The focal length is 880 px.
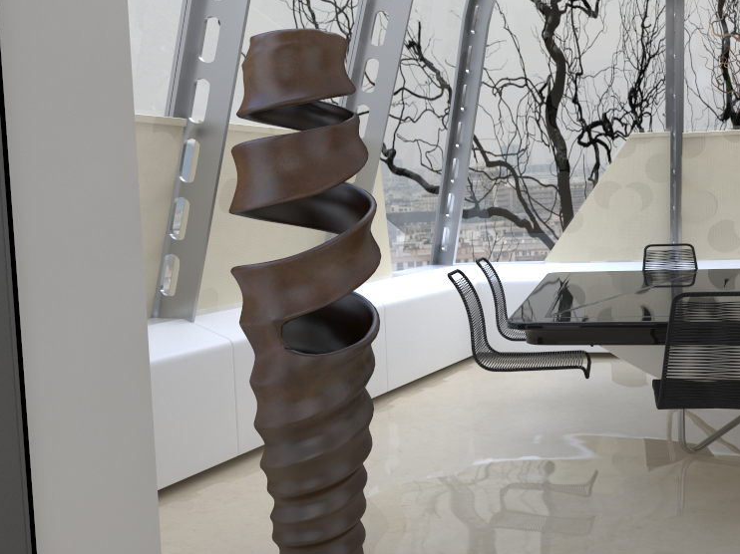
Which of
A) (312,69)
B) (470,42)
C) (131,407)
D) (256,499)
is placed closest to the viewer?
(131,407)

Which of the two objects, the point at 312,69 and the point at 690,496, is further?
the point at 690,496

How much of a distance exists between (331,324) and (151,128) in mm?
1602

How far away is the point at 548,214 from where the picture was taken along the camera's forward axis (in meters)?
7.29

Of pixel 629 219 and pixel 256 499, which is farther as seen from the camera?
pixel 629 219

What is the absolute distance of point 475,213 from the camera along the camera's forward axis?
7444 millimetres

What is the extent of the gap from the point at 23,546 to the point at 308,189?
1.24 meters

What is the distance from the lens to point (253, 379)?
2883mm

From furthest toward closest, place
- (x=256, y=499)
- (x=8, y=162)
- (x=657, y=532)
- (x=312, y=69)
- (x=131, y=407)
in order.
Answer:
(x=256, y=499)
(x=657, y=532)
(x=312, y=69)
(x=131, y=407)
(x=8, y=162)

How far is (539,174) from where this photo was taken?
718 cm

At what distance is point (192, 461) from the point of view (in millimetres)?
4140

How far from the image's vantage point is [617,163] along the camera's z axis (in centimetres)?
693

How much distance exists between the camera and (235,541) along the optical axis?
3.43 metres

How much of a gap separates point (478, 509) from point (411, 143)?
3596 millimetres

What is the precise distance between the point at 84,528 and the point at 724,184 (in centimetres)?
584

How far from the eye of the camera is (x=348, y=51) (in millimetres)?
5554

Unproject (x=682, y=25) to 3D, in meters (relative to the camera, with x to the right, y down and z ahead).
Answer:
(2.33, -1.88, 6.47)

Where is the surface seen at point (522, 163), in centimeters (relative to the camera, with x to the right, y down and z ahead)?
(125, -93, 719)

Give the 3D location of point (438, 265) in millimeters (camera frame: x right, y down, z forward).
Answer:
(583, -98, 7508)

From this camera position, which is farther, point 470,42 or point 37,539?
point 470,42

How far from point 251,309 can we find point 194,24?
2041 mm

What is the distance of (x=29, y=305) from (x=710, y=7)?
577 centimetres

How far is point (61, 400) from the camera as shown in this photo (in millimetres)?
2250
